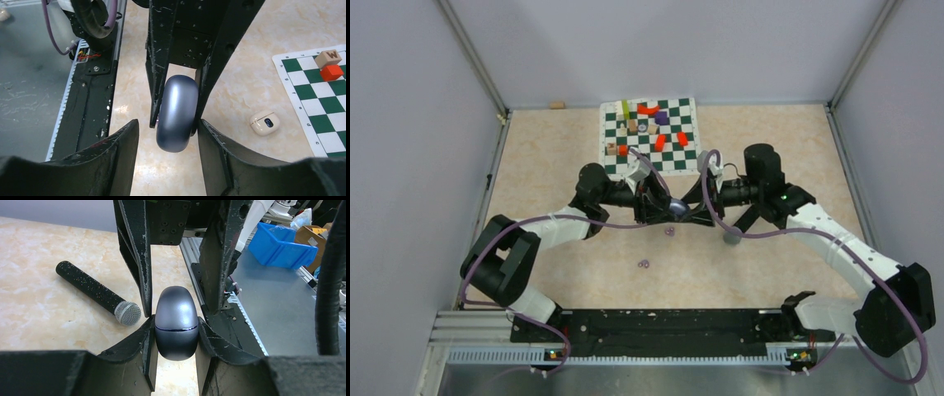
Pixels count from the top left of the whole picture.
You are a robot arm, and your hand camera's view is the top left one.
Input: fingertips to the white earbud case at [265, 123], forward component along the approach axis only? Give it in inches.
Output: 4.0
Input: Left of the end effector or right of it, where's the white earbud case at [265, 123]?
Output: right
